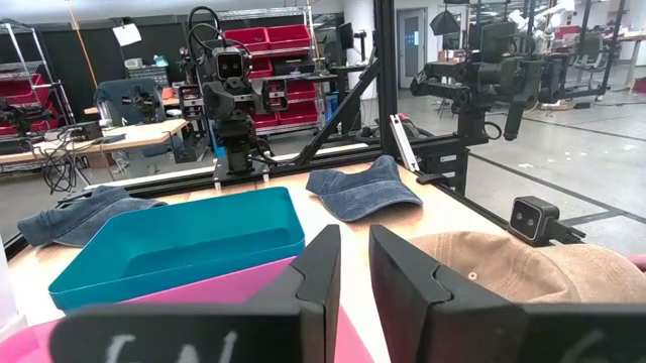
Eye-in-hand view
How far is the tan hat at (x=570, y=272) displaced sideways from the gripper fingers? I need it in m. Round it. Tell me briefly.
Just about 0.21 m right.

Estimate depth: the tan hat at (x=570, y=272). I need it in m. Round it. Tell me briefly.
The camera is 0.29 m from the tan hat at (x=570, y=272).

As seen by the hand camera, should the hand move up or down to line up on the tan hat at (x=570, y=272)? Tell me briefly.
Down from the camera's view.

